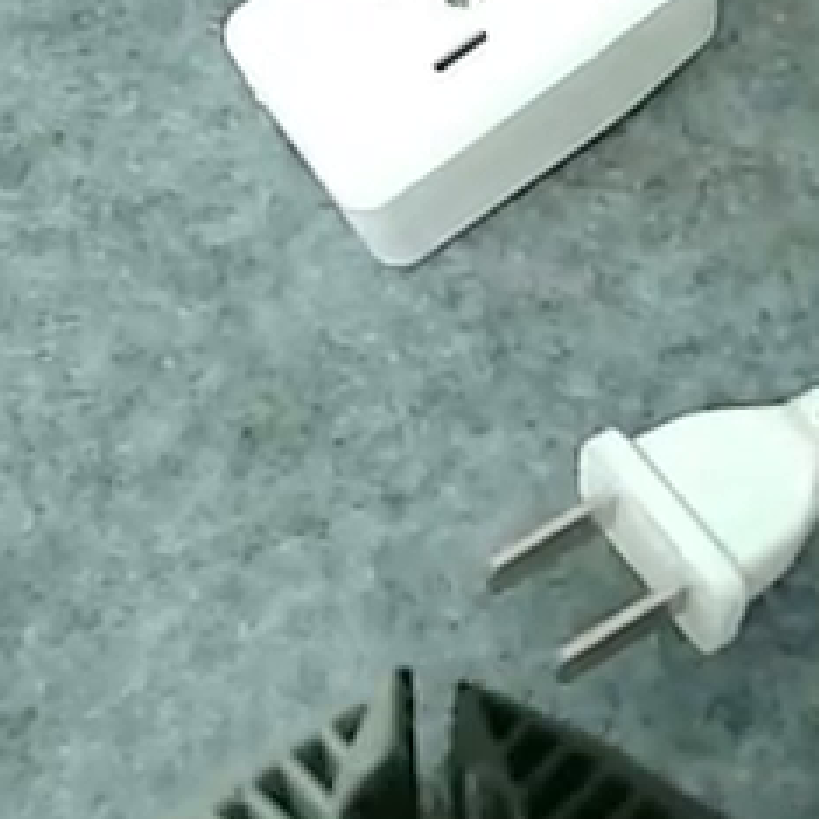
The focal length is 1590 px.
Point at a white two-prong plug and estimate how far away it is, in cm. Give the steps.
Position in the image: (712, 502)
Endpoints: (652, 432), (793, 558)
Size in pixels = sqrt((793 - 652)**2 + (558 - 432)**2) = 189 px
Real size ~ 1.7 cm
Distance from the camera = focal length * real size / size in pixels = 1590 * 1.7 / 189 = 14.3 cm
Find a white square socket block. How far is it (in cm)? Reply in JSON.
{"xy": [477, 29], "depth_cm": 15.0}
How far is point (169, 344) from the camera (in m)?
0.157
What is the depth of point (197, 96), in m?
0.164
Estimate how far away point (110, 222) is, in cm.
16.1
